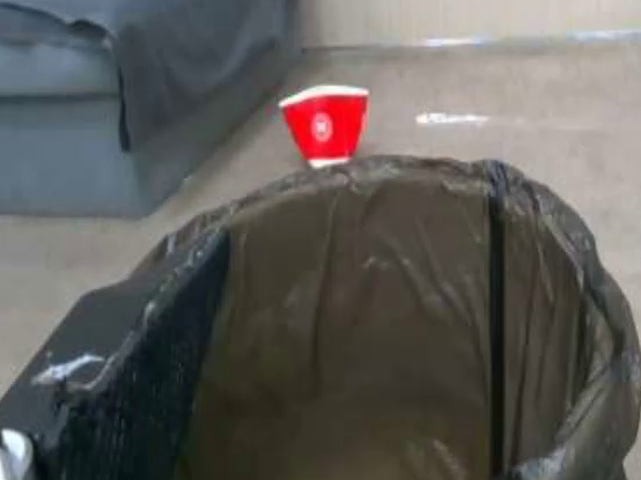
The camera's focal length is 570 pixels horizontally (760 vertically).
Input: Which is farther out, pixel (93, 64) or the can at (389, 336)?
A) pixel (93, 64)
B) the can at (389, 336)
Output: A
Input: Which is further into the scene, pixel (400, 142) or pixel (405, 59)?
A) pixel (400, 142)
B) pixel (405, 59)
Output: B
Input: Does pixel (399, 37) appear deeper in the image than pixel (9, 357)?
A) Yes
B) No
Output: A
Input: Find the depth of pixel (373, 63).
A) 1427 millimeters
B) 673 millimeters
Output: A
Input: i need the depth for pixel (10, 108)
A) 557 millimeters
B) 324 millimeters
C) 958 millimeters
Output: C
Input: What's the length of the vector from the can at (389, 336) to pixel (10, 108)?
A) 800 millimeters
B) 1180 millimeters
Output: A
